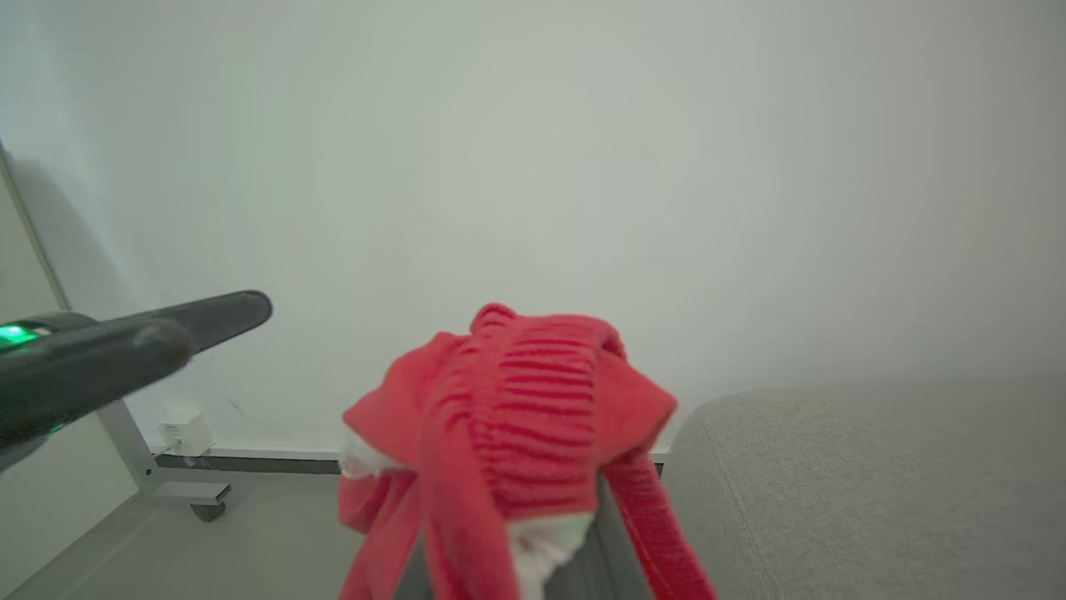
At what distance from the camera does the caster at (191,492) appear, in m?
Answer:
0.795 m.
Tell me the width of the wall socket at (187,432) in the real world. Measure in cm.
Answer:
10.2 cm.
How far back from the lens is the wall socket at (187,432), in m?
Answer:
0.881 m.
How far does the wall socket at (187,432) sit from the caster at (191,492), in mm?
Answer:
154 mm.
